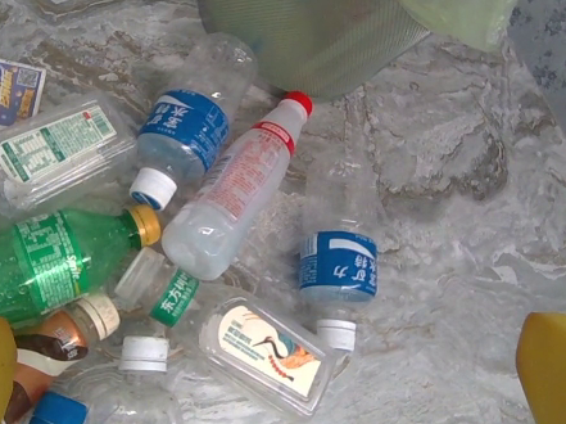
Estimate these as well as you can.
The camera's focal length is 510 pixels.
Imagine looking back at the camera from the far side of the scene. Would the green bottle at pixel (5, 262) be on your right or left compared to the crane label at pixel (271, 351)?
Right.
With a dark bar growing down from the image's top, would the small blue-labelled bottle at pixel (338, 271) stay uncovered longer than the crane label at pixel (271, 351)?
No.
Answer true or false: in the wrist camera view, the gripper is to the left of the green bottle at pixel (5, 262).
False.
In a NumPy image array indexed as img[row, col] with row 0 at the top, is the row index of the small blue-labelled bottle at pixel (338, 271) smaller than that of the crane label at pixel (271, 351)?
Yes.
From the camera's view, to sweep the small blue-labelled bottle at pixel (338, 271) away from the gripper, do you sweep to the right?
Yes.
